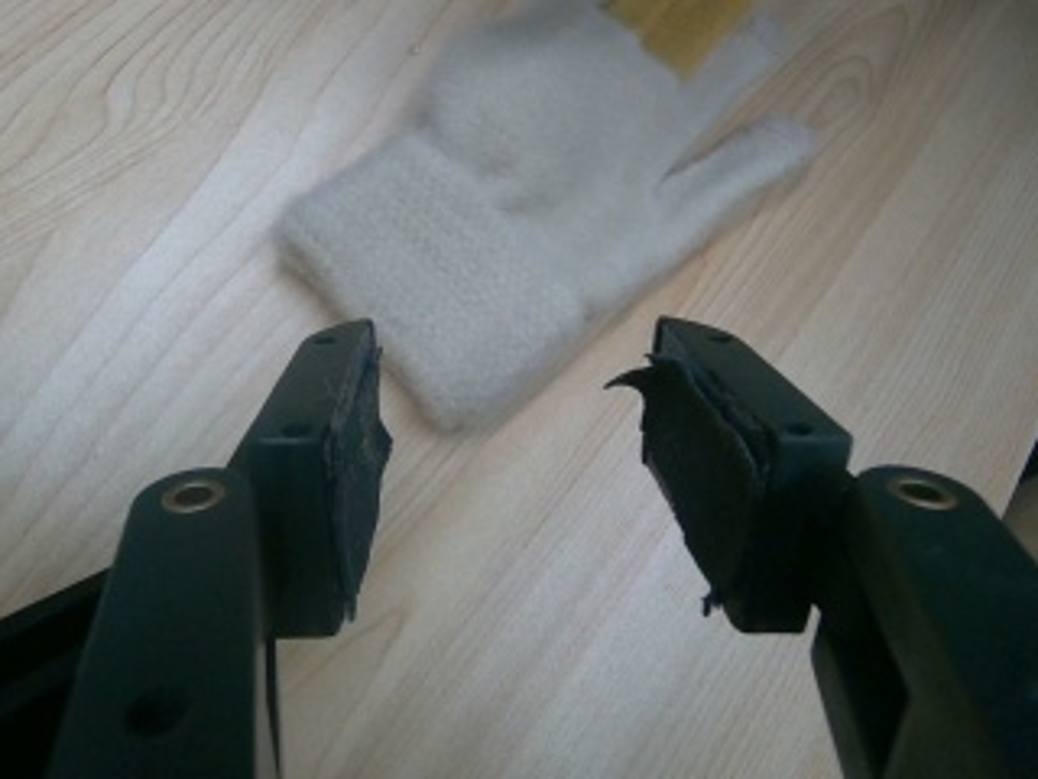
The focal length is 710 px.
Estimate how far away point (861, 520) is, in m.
0.070
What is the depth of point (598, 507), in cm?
19.1
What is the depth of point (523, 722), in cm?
17.0
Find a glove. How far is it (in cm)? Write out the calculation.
Pixel: (530, 202)
Endpoints: (448, 47), (648, 286)
Apparent size = sqrt((648 - 448)^2 + (286 - 47)^2) = 312 px
Real size: about 8.8 cm
Depth = focal length * real size / apparent size = 710 * 8.8 / 312 = 20.0 cm
